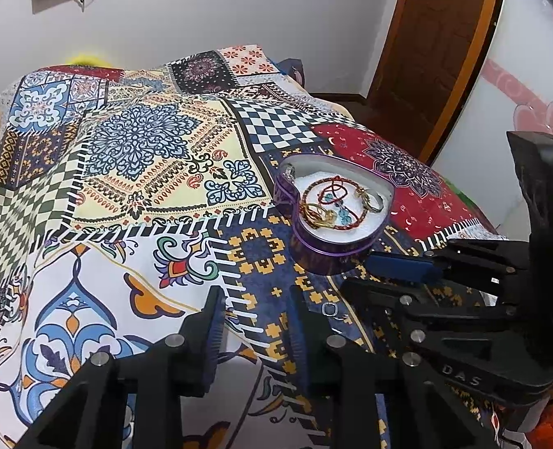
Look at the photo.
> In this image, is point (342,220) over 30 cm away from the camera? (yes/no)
No.
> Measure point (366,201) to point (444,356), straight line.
13.6 cm.
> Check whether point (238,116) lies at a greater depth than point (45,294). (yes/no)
Yes.
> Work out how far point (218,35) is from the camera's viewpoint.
105.2 cm.
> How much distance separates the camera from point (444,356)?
7.5 cm.
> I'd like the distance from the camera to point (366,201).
19.2 cm.
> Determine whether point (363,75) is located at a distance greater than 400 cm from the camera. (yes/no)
No.
